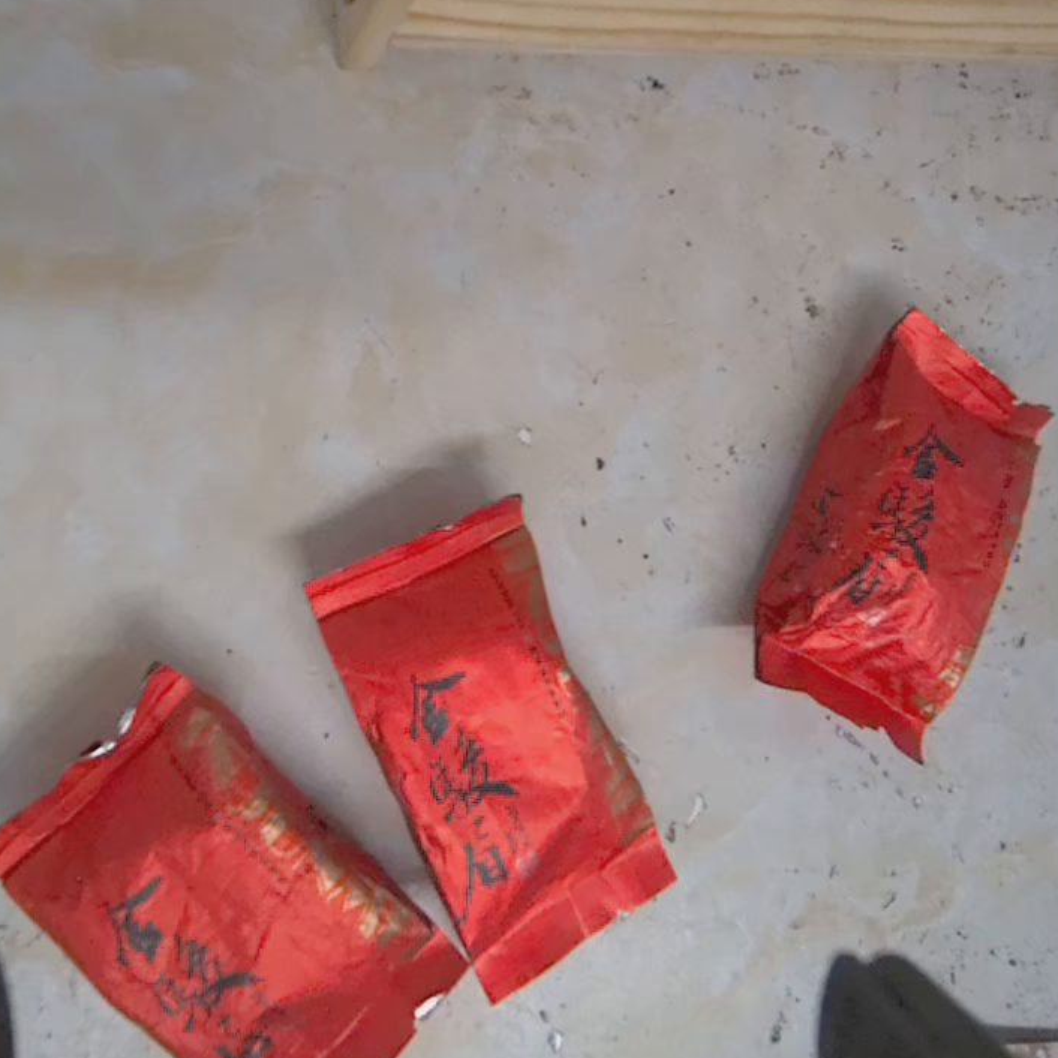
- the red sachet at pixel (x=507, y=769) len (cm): 9.7
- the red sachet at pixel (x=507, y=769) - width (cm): 4.9
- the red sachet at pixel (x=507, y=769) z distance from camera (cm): 23.0
